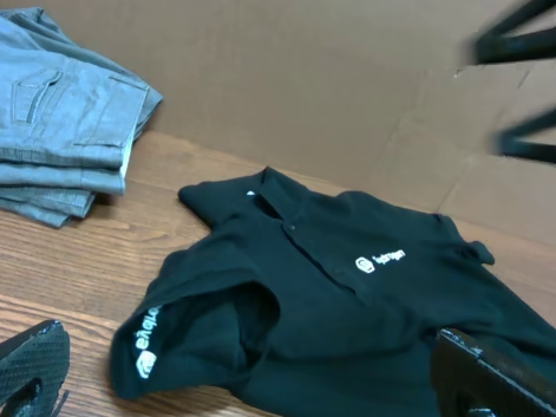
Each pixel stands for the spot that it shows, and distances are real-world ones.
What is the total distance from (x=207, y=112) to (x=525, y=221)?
58.2 centimetres

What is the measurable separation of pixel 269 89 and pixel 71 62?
0.263 metres

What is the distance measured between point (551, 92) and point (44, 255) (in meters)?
0.685

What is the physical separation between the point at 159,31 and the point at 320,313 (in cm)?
42.1

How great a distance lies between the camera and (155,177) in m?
0.464

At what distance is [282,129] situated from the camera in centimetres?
58.9

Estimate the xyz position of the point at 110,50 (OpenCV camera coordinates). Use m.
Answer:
(-0.235, -0.222, 0.519)

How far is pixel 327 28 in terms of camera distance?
517mm

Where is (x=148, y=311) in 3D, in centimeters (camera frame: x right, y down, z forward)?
(-8.4, 6.6, 24.2)

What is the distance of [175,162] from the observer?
517 millimetres

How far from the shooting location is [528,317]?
1.483ft

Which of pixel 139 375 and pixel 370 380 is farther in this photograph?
pixel 370 380

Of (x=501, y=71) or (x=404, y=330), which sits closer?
(x=404, y=330)

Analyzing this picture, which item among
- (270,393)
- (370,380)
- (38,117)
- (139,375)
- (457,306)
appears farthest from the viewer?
(457,306)

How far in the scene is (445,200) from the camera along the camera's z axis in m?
0.669

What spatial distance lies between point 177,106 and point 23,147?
0.272 meters

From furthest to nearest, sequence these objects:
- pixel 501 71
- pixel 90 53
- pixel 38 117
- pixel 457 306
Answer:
pixel 501 71 → pixel 90 53 → pixel 457 306 → pixel 38 117

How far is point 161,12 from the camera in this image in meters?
0.496

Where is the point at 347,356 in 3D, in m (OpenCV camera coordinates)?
(0.057, 0.122, 0.320)

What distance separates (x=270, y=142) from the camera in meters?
0.600

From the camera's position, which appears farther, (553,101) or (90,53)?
(553,101)

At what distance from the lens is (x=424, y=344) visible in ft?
1.206

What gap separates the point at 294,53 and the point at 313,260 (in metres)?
0.294
